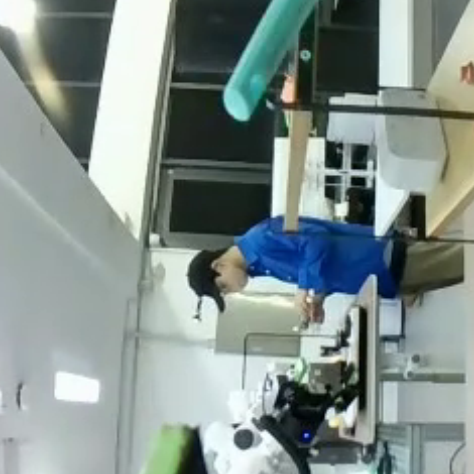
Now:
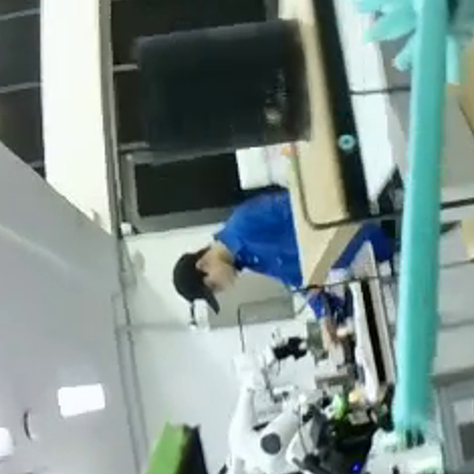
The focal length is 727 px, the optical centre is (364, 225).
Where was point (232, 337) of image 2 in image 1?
[235, 363]
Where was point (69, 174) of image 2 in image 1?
[110, 176]
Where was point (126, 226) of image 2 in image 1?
[154, 237]
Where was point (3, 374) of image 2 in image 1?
[7, 340]
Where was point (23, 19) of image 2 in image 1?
[94, 20]
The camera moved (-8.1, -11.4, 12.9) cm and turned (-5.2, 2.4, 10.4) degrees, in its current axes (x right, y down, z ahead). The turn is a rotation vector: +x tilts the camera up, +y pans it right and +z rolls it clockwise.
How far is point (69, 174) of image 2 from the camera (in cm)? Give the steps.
Same point in image 1: (110, 176)
Lens distortion: too large to triangulate
Depth by eye ≈ 563.8 cm
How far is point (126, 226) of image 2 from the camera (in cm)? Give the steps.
Same point in image 1: (154, 237)
Lens distortion: too large to triangulate
Depth by eye ≈ 604.5 cm
